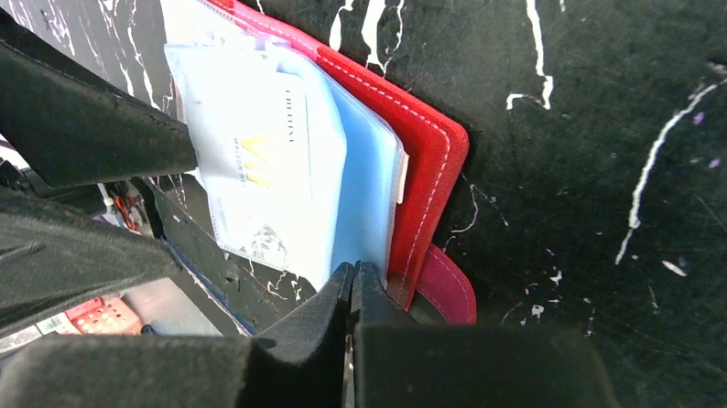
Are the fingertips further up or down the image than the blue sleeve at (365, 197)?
down

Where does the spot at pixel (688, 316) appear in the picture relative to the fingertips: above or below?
below

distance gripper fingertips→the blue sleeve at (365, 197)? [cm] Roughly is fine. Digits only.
4

